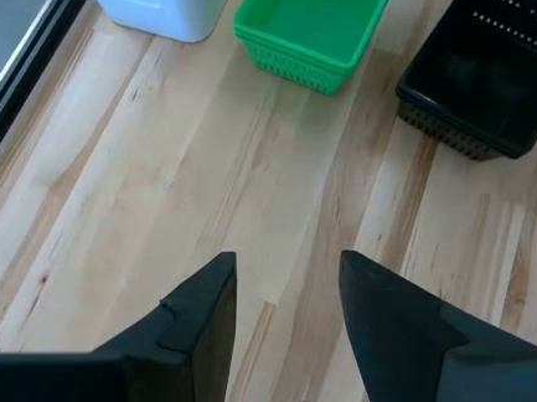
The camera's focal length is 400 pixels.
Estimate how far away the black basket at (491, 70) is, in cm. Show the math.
Physical span ≈ 15.0 cm
Edges: (447, 143), (532, 6)
Apparent span = sqrt((532 - 447)^2 + (143 - 6)^2) = 161 px
Depth = focal length * physical span / apparent span = 400 * 15.0 / 161 = 37.3 cm
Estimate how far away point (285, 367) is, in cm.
33.1
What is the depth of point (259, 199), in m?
0.372
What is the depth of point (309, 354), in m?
0.333
